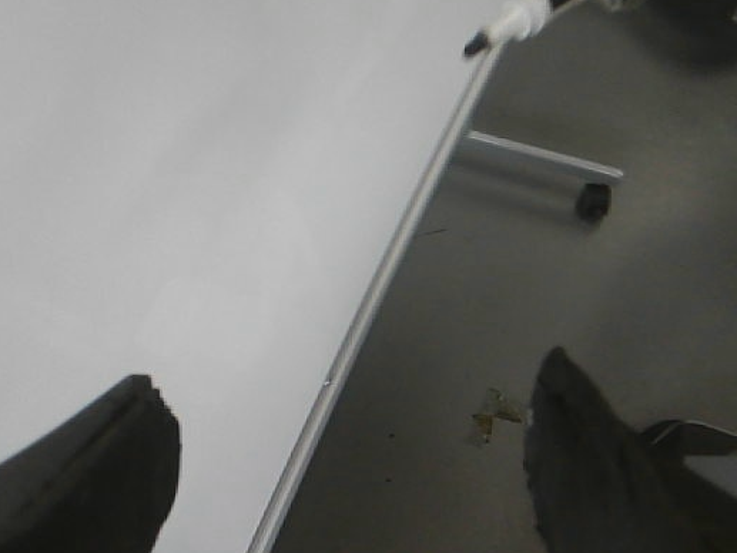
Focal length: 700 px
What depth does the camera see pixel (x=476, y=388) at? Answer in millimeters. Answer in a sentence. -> Measured from the camera, pixel (x=476, y=388) is 1177 millimeters away.
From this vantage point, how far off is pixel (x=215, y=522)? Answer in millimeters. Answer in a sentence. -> The range from the camera to pixel (x=215, y=522) is 408 millimeters.
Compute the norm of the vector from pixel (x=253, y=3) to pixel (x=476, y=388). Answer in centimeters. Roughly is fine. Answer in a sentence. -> The 3D distance between pixel (x=253, y=3) and pixel (x=476, y=388) comes to 89 centimeters.
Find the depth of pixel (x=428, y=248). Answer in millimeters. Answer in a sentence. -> The estimated depth of pixel (x=428, y=248) from the camera is 1295 millimeters.
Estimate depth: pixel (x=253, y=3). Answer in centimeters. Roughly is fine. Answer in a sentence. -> From the lens, pixel (x=253, y=3) is about 40 centimeters away.
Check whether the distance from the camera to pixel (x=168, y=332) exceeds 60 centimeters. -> no
